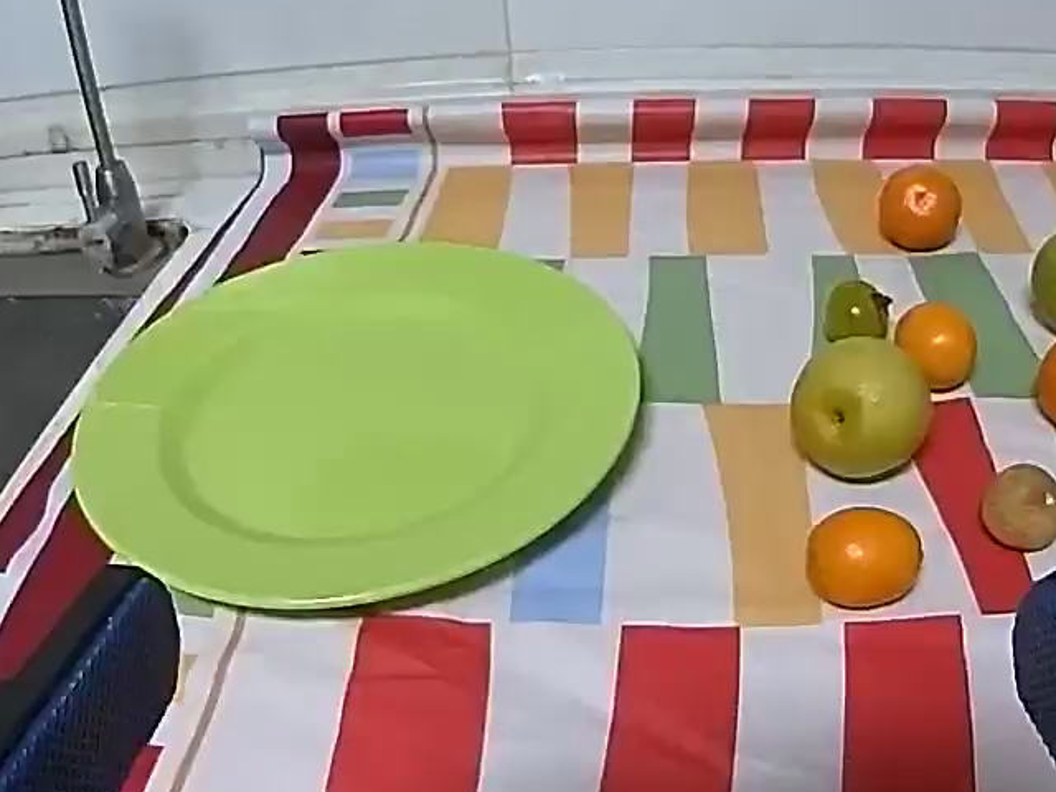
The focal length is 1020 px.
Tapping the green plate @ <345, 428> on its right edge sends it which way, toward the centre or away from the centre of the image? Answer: Away from the centre.
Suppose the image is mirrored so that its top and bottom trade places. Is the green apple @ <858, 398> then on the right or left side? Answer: Right.
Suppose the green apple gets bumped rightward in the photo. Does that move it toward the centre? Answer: No.
